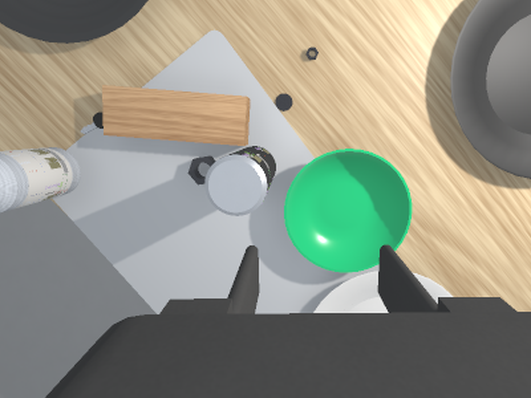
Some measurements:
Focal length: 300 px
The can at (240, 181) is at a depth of 25.1 cm.
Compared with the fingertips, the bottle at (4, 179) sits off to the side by 28.7 cm left.
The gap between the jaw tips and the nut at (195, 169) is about 28.8 cm.
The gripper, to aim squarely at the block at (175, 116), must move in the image up.
